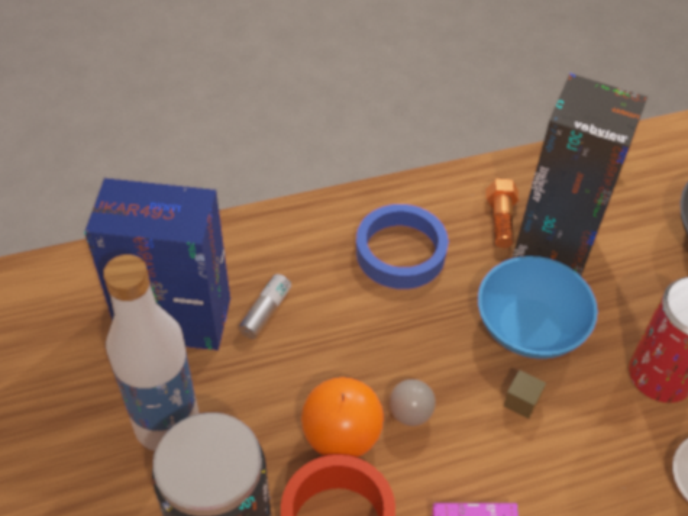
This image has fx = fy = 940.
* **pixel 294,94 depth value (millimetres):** 2130
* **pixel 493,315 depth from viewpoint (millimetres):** 938
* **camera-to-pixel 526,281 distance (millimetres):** 958
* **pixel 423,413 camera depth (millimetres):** 845
